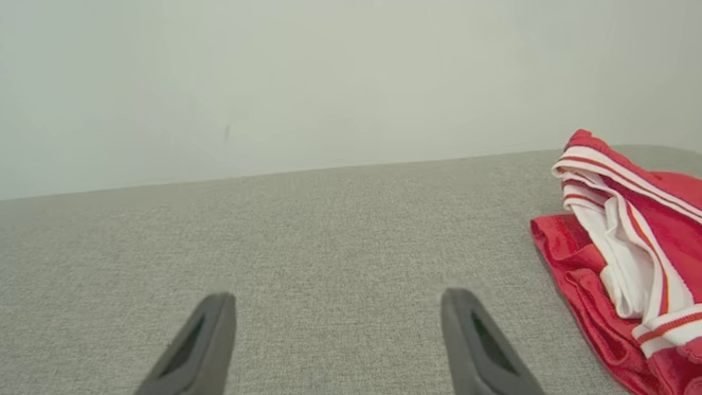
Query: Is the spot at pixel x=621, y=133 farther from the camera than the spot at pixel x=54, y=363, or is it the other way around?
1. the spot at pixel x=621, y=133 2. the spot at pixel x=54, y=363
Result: 1.
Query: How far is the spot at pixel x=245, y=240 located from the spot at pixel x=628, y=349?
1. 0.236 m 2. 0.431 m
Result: 1.
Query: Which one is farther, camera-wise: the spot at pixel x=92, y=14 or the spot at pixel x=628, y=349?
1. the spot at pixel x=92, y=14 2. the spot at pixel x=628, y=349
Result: 1.
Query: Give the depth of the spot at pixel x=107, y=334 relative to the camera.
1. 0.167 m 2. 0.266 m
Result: 2.
